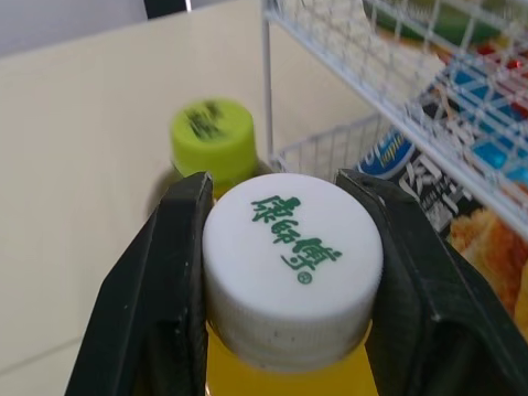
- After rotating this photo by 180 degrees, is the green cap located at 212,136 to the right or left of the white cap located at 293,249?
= right
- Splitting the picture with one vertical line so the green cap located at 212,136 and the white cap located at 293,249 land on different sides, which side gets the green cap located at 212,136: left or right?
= left
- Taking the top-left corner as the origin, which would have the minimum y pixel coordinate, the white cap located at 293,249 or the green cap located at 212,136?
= the green cap
